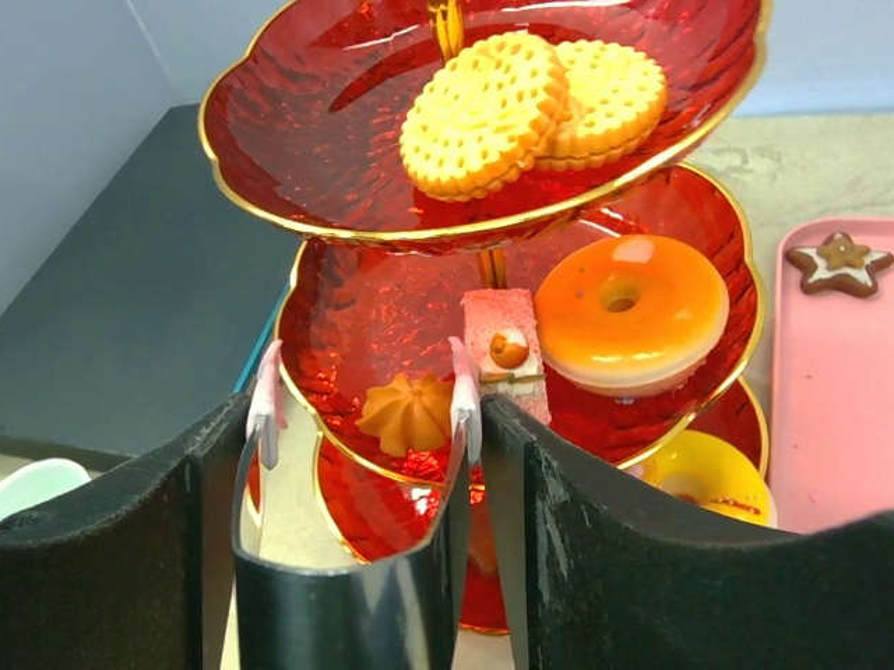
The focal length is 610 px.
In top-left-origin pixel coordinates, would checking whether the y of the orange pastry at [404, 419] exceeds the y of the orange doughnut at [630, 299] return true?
yes
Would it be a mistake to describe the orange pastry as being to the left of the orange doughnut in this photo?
no
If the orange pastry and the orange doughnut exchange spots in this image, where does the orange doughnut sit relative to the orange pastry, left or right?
left
